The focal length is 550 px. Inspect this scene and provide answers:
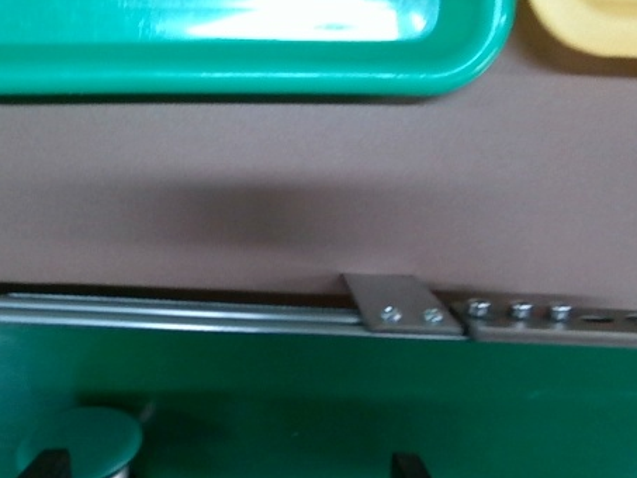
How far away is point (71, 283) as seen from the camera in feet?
0.809

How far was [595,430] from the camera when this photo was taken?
200 mm

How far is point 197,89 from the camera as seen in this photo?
0.691 ft

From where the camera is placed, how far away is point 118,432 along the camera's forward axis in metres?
0.180

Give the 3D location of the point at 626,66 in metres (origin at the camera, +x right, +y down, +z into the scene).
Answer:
(0.127, -0.071, 0.239)

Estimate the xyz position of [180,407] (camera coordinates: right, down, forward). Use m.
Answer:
(-0.049, 0.060, 0.187)

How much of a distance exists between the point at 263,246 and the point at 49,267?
10.1 cm

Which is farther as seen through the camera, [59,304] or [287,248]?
[287,248]

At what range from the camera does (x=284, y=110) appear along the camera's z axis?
0.236m

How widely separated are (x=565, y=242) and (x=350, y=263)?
0.318 feet

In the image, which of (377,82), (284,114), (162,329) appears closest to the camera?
(162,329)

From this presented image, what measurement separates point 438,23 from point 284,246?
11.2 cm

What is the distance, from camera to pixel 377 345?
186 millimetres

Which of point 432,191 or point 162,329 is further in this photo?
point 432,191

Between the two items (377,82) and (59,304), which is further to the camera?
(377,82)

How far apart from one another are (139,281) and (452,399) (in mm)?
146

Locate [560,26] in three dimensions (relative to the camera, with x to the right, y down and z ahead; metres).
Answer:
(0.086, -0.076, 0.207)

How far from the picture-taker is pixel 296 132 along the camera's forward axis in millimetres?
238

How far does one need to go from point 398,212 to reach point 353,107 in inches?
1.97

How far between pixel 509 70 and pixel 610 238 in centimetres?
8.9

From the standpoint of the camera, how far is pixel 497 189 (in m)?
0.247

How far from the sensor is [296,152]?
240 mm

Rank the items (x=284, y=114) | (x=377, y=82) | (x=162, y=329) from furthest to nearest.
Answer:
(x=284, y=114), (x=377, y=82), (x=162, y=329)
